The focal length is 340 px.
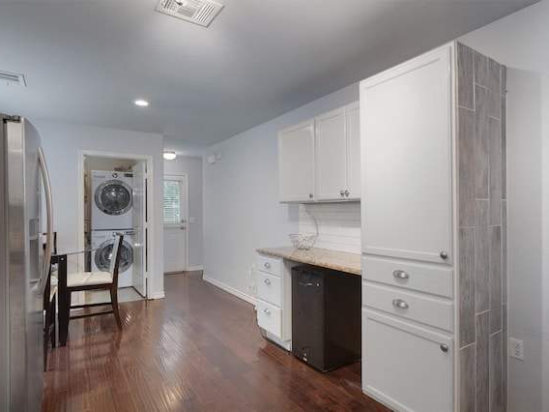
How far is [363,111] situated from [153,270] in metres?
3.92

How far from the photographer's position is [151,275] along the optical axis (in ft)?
16.2

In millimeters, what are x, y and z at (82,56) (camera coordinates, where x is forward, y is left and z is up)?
(2511, 1406, 1096)

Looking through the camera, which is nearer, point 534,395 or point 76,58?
point 534,395

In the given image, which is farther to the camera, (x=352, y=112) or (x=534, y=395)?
(x=352, y=112)

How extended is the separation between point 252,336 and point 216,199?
2.82 meters

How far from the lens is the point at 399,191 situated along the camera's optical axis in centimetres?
197

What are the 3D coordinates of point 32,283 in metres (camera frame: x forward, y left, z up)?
(1.66, 1.17, -0.38)

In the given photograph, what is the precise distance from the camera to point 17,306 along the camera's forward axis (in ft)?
4.80

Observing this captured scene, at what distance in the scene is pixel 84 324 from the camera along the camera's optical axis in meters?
3.85

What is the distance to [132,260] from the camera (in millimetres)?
5753

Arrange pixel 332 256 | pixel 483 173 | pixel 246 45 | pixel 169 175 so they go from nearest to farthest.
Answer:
pixel 483 173
pixel 246 45
pixel 332 256
pixel 169 175

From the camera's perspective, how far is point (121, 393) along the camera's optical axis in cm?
239

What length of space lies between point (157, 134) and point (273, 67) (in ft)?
9.53

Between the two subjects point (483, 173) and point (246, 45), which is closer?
point (483, 173)

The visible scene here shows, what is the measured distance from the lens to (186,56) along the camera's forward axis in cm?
249

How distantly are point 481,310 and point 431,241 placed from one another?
0.48 m

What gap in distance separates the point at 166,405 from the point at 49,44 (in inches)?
100

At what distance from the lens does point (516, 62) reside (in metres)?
1.96

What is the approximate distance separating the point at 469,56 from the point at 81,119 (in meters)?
4.27

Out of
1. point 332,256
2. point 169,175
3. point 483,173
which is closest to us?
point 483,173

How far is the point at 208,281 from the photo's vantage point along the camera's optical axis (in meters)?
5.99

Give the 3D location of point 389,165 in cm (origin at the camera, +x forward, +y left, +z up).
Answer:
(204, -70, 24)
